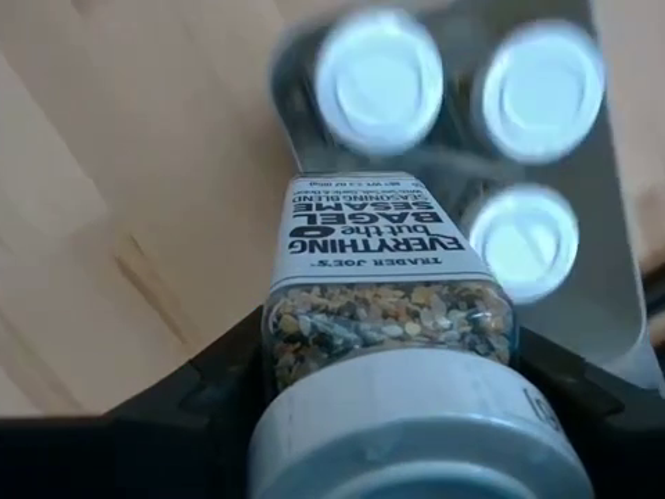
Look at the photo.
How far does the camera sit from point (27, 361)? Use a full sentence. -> The distance from the camera to point (27, 361) is 30.2 cm.
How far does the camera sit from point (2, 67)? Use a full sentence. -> The distance from the camera to point (2, 67) is 26.1 cm.
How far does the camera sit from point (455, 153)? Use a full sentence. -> The distance from the camera to point (455, 153) is 17.9 cm.
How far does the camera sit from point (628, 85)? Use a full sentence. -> The distance from the camera to point (628, 85) is 27.0 cm.
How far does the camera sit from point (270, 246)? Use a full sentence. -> The distance from the camera to point (270, 246) is 28.7 cm.
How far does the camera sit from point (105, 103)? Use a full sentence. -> The distance from the camera to point (105, 103) is 26.7 cm.
